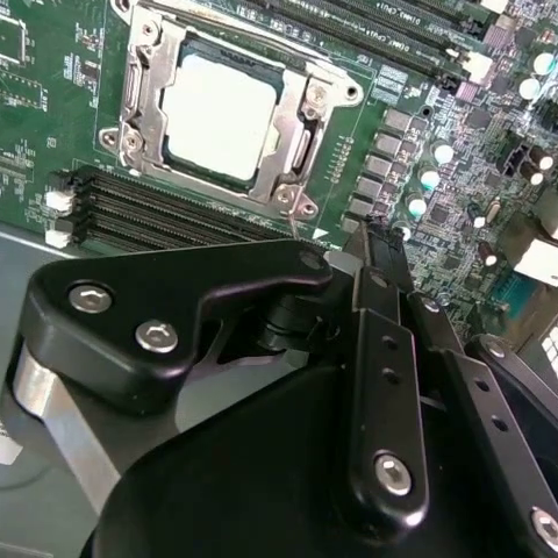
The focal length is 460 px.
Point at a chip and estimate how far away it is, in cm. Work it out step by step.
Position in the image: (220, 98)
Edges: (163, 98), (265, 134)
Size in the image = √((265 - 163)² + (134 - 98)²) = 108 px
Actual size ≈ 4.4 cm
Distance = focal length · actual size / size in the image = 460 · 4.4 / 108 = 18.7 cm
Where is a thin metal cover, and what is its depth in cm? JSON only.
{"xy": [148, 81], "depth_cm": 18.4}
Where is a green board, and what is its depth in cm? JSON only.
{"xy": [458, 174], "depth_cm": 20.5}
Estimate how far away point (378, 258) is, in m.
0.135
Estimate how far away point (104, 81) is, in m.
0.191
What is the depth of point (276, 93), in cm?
18.3
